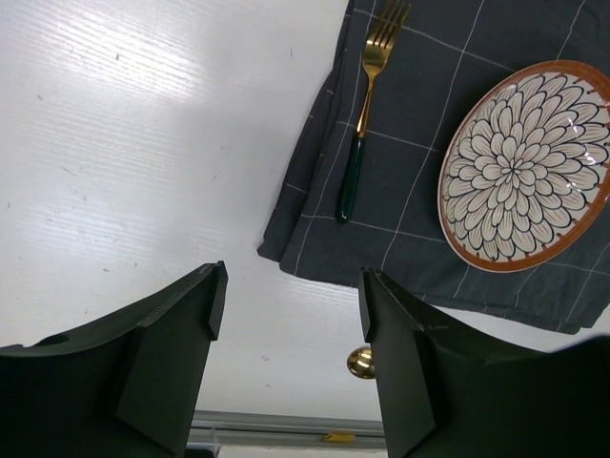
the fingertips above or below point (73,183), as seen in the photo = below
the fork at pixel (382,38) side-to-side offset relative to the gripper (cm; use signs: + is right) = 6.8
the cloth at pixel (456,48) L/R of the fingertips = right
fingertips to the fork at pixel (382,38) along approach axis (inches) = 9.4
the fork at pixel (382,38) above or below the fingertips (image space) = above
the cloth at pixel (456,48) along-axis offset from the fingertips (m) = 0.252
